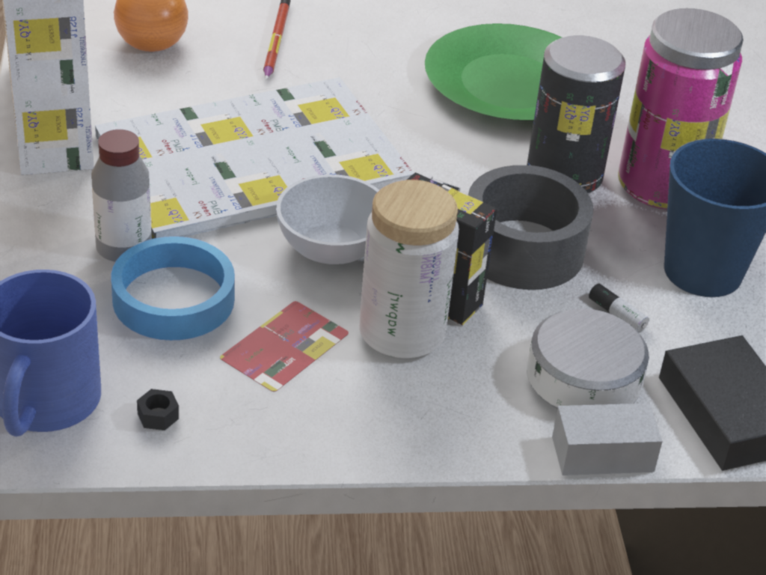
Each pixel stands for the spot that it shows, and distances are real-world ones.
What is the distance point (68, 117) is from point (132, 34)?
0.176 metres

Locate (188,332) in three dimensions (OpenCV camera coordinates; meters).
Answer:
(-0.143, 0.033, 1.147)

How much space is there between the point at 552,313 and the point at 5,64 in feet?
1.832

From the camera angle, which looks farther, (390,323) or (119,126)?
(119,126)

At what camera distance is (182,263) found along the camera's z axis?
1.209 m

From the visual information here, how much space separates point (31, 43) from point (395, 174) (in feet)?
1.021

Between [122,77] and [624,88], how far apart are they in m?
0.460

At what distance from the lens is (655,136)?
1.266 meters

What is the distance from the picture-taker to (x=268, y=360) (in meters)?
1.138

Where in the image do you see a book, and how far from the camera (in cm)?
(254, 153), 131.2 cm

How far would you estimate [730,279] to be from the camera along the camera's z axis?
1.217 metres

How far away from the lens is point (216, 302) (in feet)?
3.765

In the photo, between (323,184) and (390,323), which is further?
(323,184)

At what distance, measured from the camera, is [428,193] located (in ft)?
3.615

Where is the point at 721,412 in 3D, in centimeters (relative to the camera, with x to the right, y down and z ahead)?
(23.5, 8.7, 108.9)

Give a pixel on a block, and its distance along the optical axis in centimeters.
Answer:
[607, 439], 105.9 centimeters

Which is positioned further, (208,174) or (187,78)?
(187,78)

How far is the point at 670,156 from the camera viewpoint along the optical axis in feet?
4.168

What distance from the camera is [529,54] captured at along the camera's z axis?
4.832 feet
